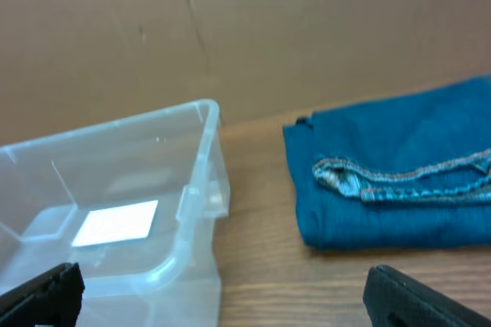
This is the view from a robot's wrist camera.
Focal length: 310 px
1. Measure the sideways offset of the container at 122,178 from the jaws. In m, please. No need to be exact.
0.17 m left.
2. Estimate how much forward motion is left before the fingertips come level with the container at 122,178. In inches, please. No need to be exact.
15 in.
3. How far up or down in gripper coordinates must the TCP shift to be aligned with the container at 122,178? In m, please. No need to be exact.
0.15 m down.
